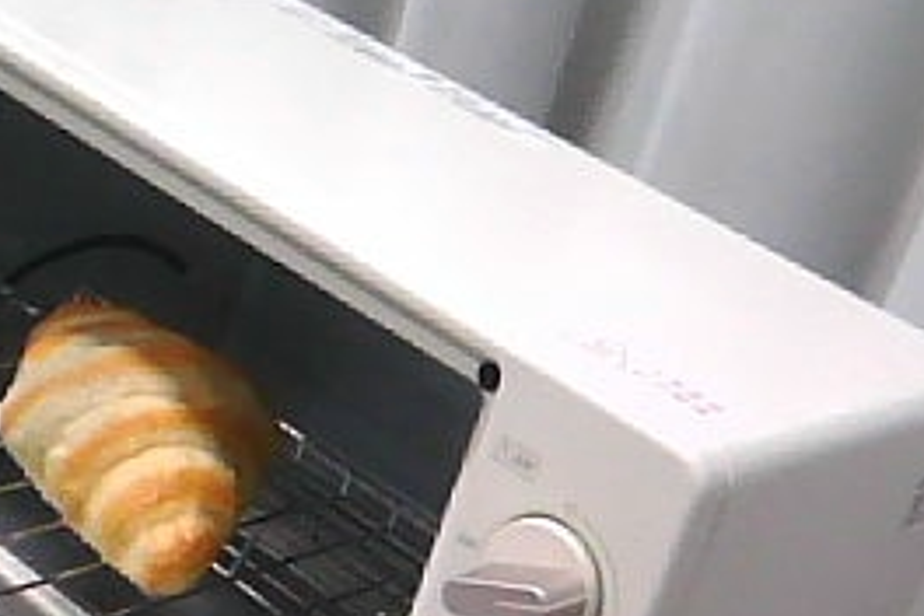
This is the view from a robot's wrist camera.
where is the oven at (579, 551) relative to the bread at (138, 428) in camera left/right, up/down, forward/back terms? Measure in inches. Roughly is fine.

Right 5 in, then down 1 in, then back 4 in.

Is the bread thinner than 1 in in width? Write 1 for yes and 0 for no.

0

